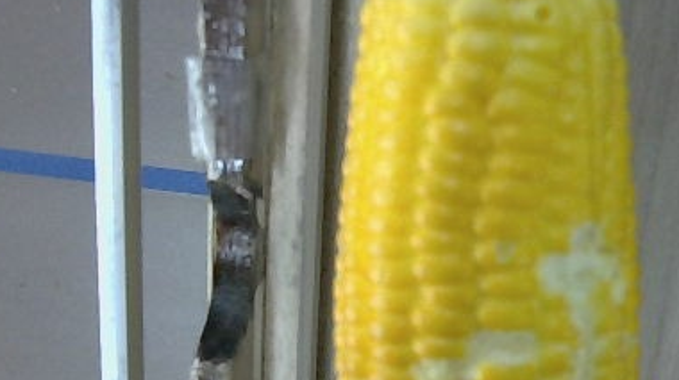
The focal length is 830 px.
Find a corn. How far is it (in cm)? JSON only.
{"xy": [486, 300], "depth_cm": 11.3}
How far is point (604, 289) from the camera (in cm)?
12.0
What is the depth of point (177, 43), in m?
0.351
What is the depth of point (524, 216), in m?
0.112
